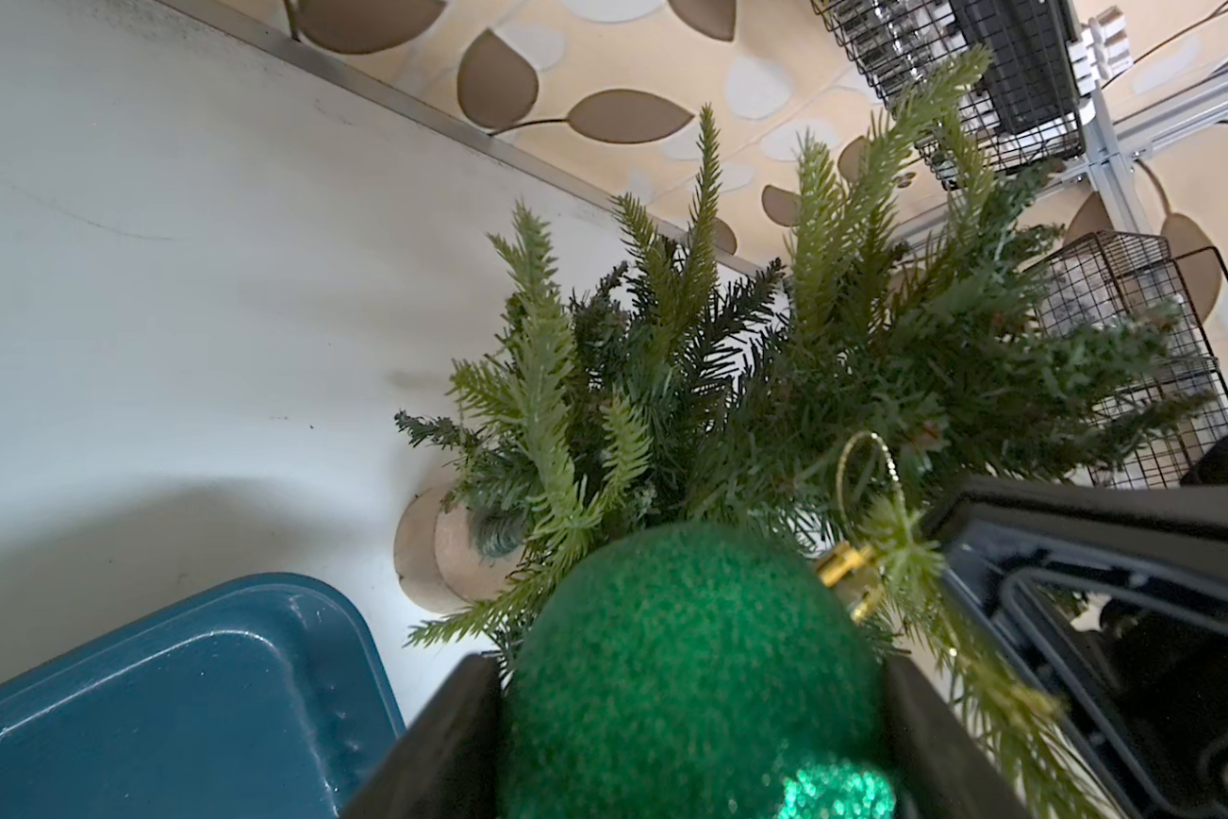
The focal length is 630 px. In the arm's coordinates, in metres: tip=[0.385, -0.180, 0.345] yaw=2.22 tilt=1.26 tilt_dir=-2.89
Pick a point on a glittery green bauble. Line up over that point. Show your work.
Glittery green bauble: pixel (693, 777)
Going straight down, the gripper lands at: (689, 689)
Error right in the image ≈ -0.018 m
Error up in the image ≈ -0.010 m
Image right, in the arm's axes = (cos(yaw), sin(yaw)) = (cos(2.22), sin(2.22)) = (-0.605, 0.797)
Image up, in the arm's axes = (-sin(yaw), cos(yaw)) = (-0.797, -0.605)
Move = error right × image right + error up × image up = -0.018 × (-0.605, 0.797) + (-0.010) × (-0.797, -0.605) = (0.019, -0.008) m
New position = tip + move = (0.385, -0.180) + (0.019, -0.008) = (0.404, -0.188) m
Length of the move = √(0.019² + (-0.008)²) = 0.021 m
Lined up before moving (within 0.02 m)? 0.021 ≥ 0.02, so no
